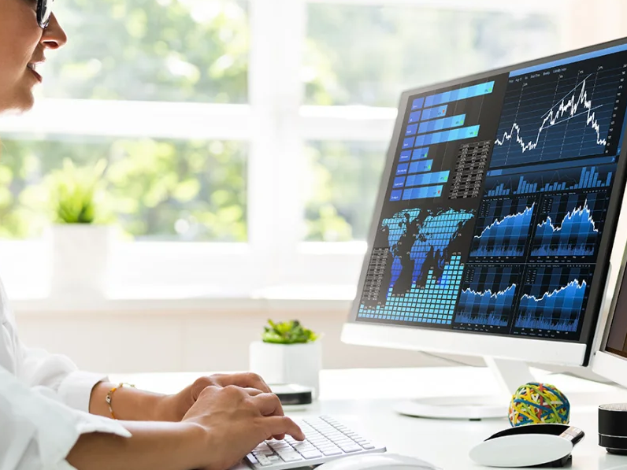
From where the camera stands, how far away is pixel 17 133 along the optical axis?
310 centimetres

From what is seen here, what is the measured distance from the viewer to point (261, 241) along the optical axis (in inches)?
129

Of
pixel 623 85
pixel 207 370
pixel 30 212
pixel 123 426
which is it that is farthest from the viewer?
pixel 30 212

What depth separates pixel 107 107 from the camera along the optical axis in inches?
124

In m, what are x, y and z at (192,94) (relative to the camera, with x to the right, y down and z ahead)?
(-0.38, -0.45, 3.24)

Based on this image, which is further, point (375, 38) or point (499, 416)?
point (375, 38)

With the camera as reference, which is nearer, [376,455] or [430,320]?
[376,455]

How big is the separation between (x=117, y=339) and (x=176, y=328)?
6.4 inches

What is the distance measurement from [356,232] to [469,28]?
0.79 meters

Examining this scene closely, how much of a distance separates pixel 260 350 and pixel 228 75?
1669 millimetres

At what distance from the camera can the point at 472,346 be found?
4.59 feet

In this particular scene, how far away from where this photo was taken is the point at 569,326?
1.26 m

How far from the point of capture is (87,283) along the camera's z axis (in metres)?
2.84

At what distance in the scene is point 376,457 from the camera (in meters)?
1.01

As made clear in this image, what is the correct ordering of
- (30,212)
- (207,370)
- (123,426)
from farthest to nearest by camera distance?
1. (30,212)
2. (207,370)
3. (123,426)

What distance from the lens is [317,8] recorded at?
331cm

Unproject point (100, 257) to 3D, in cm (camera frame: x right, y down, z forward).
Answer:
(-59, 6, 285)

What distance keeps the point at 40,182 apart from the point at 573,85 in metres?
2.13

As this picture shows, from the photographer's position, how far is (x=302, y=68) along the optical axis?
3298 mm

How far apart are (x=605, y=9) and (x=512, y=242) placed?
79.4 inches

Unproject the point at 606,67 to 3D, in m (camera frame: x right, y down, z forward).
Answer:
(0.39, -0.22, 1.32)

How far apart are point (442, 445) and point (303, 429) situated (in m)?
0.17

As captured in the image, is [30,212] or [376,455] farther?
[30,212]
